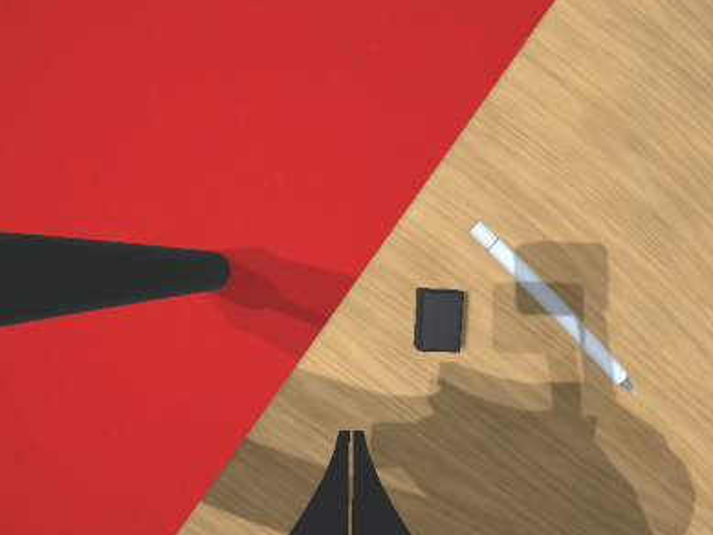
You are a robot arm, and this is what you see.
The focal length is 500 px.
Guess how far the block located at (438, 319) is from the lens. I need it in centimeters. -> Approximately 22.3 cm
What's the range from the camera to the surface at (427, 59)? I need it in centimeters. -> Approximately 108.0 cm
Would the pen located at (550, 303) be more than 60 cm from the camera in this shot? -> No
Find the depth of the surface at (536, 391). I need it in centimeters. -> Approximately 24.5 cm
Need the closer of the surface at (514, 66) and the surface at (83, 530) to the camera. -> The surface at (514, 66)
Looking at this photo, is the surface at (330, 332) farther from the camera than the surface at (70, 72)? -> No
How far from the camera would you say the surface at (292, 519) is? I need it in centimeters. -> Approximately 24.6 cm
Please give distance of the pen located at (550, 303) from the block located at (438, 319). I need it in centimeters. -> Approximately 6.2 cm
